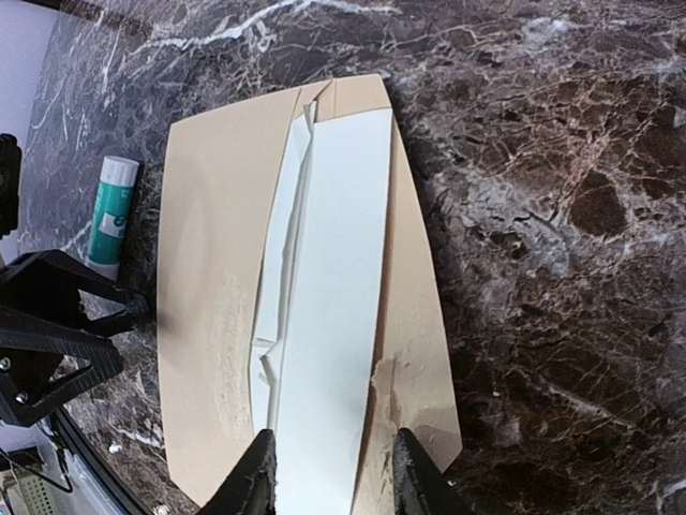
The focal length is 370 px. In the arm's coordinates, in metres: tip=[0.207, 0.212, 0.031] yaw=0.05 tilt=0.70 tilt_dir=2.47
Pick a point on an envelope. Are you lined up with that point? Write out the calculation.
Envelope: pixel (225, 152)
Spot straight below the gripper: (371, 417)
Gap right in the image ~ -0.073 m
Gap up in the image ~ 0.100 m
Image right, in the arm's axes = (cos(yaw), sin(yaw)) = (cos(0.05), sin(0.05)) = (0.999, 0.050)
Image up, in the arm's axes = (-sin(yaw), cos(yaw)) = (-0.050, 0.999)
Move = gap right * image right + gap up * image up = -0.073 * (0.999, 0.050) + 0.100 * (-0.050, 0.999) = (-0.078, 0.096) m
Target = tip + move = (0.207, 0.212) + (-0.078, 0.096) = (0.129, 0.308) m
Distance to move = sqrt((-0.078)**2 + 0.096**2) = 0.124 m
Lined up (within 0.02 m)? 0.124 >= 0.02, so no
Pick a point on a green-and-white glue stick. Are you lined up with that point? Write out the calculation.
Green-and-white glue stick: pixel (118, 176)
Spot straight below the gripper: (371, 417)
Gap right in the image ~ -0.158 m
Gap up in the image ~ 0.101 m
Image right, in the arm's axes = (cos(yaw), sin(yaw)) = (cos(0.05), sin(0.05)) = (0.999, 0.050)
Image up, in the arm's axes = (-sin(yaw), cos(yaw)) = (-0.050, 0.999)
Move = gap right * image right + gap up * image up = -0.158 * (0.999, 0.050) + 0.101 * (-0.050, 0.999) = (-0.163, 0.093) m
Target = tip + move = (0.207, 0.212) + (-0.163, 0.093) = (0.044, 0.305) m
Distance to move = sqrt((-0.163)**2 + 0.093**2) = 0.188 m
Lined up (within 0.02 m)? 0.188 >= 0.02, so no
